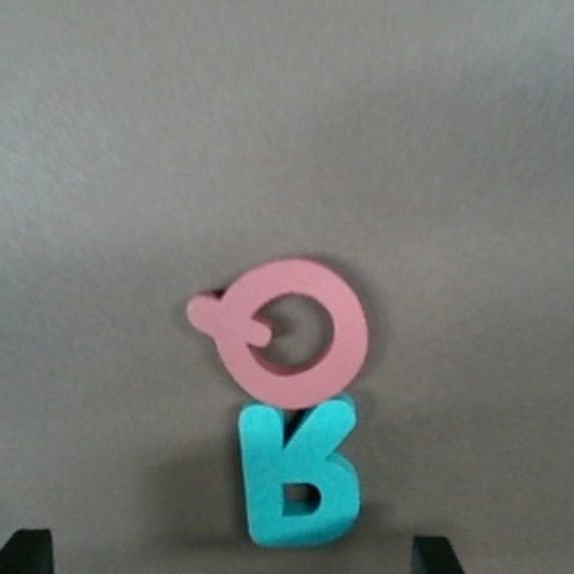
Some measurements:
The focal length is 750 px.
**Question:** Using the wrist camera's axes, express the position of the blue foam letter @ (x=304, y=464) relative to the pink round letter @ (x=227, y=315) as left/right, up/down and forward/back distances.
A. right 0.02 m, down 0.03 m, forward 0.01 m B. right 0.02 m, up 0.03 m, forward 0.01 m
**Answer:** A. right 0.02 m, down 0.03 m, forward 0.01 m

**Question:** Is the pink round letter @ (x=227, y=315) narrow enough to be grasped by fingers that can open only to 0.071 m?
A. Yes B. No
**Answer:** A. Yes

